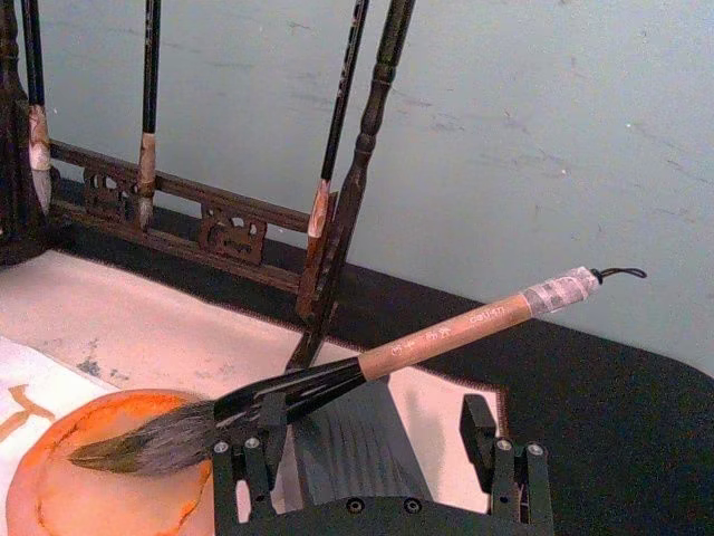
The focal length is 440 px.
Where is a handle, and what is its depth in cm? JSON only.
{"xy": [573, 285], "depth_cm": 19.4}
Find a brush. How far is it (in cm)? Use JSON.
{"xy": [176, 440], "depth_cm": 18.7}
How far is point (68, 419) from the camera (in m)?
0.221
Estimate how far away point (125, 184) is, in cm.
30.7
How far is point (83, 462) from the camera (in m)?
0.199
